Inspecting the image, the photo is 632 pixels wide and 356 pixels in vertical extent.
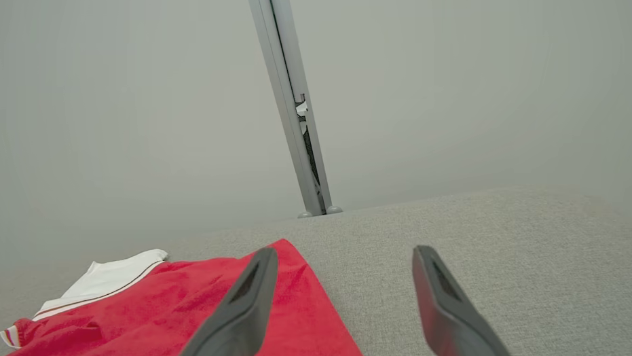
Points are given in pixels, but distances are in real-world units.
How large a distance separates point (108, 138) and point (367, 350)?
0.746m

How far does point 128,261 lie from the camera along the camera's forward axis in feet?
1.533

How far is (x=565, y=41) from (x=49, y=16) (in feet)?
3.207

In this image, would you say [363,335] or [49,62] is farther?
[49,62]

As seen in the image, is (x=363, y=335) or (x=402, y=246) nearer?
(x=363, y=335)

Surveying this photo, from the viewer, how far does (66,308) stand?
0.375 metres

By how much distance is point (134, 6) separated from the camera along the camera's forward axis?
67.8cm

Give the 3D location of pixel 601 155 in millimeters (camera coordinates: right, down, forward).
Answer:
(637, -53, 704)

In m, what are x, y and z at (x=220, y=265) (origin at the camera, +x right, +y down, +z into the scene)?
(-0.100, 0.093, 0.349)

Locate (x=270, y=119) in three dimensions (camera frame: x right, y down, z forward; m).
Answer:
(-0.093, -0.119, 0.738)

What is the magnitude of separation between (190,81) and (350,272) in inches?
21.77

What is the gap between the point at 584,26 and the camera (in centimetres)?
62.5

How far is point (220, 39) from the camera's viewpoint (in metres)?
0.692

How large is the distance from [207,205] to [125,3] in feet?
1.364

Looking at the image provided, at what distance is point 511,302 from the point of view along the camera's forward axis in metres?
0.263

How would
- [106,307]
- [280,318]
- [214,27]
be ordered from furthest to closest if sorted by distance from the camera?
[214,27] > [106,307] > [280,318]

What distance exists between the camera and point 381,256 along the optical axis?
360 mm

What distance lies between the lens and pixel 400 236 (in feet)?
1.295

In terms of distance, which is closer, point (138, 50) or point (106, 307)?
point (106, 307)

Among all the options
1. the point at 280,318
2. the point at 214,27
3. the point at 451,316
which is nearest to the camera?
the point at 451,316

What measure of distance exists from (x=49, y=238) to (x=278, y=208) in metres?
0.593

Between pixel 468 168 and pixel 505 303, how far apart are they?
53.1 cm

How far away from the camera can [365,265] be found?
1.141 ft
